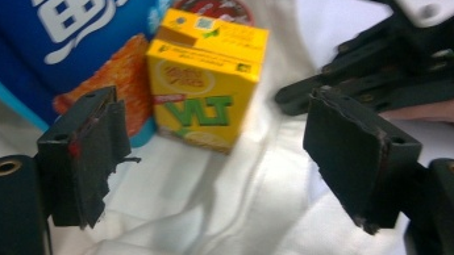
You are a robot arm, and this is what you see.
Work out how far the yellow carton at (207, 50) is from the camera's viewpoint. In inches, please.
6.3 in
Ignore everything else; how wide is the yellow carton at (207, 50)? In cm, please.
6.1 cm
